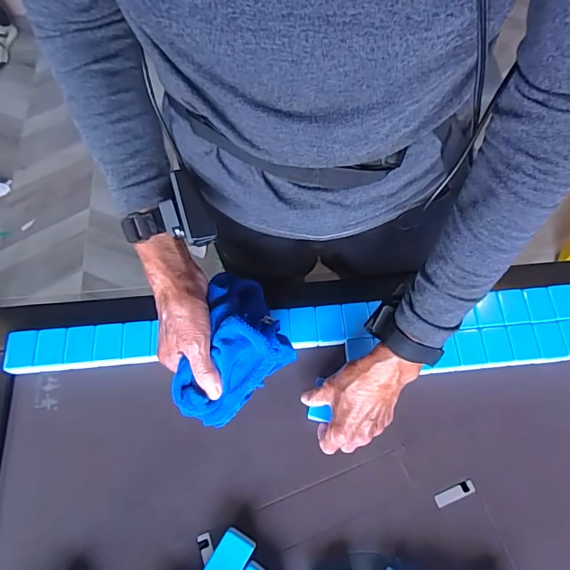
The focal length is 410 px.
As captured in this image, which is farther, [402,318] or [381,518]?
[381,518]

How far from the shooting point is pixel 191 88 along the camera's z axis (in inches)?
12.25

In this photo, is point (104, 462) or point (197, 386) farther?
point (104, 462)

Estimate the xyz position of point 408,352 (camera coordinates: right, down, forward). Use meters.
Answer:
(0.120, 0.066, 0.379)

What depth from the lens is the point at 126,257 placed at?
1619 millimetres

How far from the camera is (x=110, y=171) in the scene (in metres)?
0.39

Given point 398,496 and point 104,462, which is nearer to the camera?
point 398,496

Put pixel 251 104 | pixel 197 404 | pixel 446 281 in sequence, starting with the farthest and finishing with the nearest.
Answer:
pixel 197 404
pixel 446 281
pixel 251 104

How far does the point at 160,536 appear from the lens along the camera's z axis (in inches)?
19.29

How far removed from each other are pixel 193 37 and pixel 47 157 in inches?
76.32

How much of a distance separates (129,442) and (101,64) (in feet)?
1.42

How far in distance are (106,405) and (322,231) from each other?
37.8cm

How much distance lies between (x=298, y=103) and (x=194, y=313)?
0.22 metres

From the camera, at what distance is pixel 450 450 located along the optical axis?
0.50m

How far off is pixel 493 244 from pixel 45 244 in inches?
68.97

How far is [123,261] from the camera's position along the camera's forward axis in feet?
5.29

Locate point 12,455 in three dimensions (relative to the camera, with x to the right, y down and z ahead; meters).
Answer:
(-0.341, 0.218, 0.536)

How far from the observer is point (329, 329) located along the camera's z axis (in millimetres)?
552

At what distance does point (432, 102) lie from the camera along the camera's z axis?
316mm

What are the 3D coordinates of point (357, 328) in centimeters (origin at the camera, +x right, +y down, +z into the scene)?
(10.2, 6.1, 55.0)

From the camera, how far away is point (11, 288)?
160.2 centimetres

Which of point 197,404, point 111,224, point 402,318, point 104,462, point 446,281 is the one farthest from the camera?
point 111,224

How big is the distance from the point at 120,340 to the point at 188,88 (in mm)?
365
